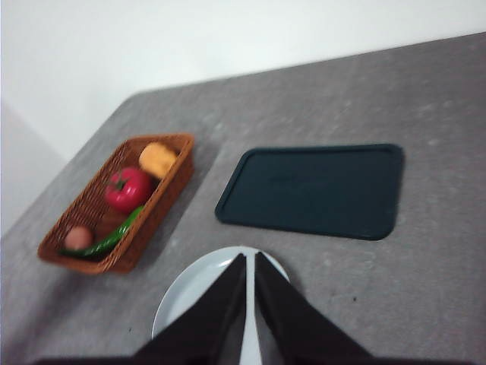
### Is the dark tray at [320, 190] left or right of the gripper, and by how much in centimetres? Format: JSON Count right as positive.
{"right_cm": 10.3}

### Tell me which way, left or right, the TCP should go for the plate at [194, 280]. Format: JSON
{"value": "left"}

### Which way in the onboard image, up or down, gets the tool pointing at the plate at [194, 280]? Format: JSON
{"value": "down"}

